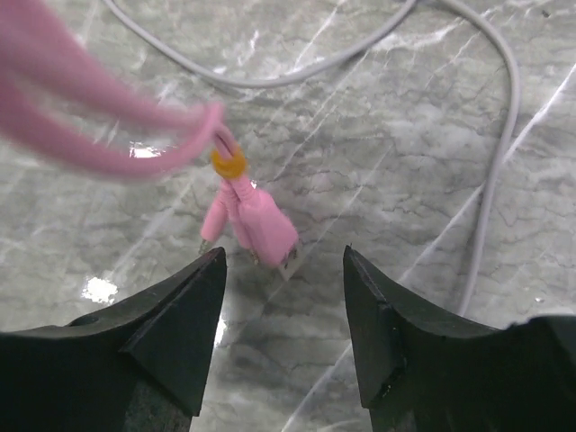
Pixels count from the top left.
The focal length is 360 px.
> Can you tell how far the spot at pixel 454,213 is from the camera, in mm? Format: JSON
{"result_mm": 157}
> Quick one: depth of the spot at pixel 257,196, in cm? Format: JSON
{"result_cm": 13.9}
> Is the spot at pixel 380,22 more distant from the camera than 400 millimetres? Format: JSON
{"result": false}
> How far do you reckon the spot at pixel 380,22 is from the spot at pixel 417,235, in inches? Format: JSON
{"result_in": 4.1}
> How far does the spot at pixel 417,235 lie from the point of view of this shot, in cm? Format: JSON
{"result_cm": 15.8}
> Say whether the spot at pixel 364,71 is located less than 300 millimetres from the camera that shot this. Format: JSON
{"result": true}
